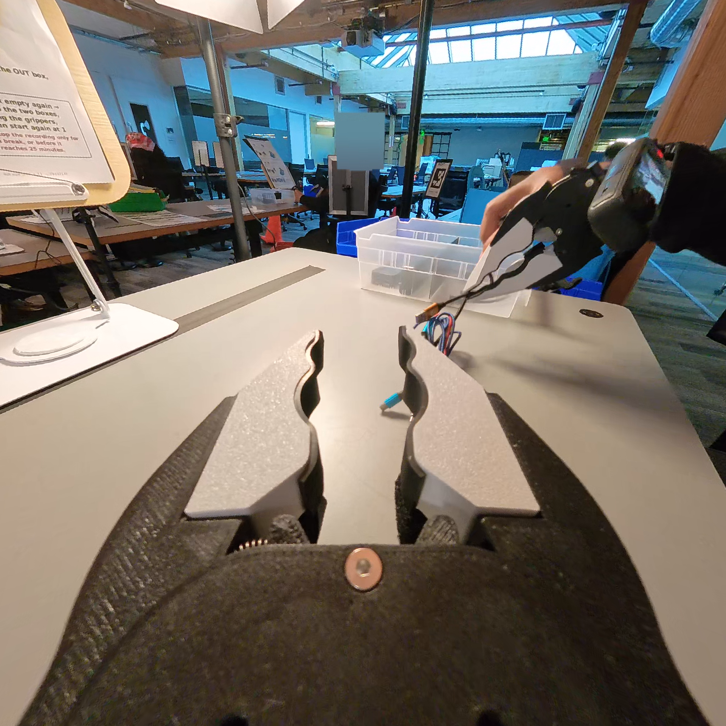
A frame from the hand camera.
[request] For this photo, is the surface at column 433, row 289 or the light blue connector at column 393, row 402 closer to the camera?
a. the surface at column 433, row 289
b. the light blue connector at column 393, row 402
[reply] b
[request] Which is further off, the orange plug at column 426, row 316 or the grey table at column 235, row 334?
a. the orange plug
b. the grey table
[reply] b
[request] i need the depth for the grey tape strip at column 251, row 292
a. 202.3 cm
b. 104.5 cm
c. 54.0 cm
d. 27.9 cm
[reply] c
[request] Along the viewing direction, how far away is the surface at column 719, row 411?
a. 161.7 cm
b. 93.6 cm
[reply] a
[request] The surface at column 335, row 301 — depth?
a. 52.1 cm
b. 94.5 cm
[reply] a
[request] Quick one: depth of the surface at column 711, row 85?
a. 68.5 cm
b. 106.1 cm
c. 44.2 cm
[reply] b
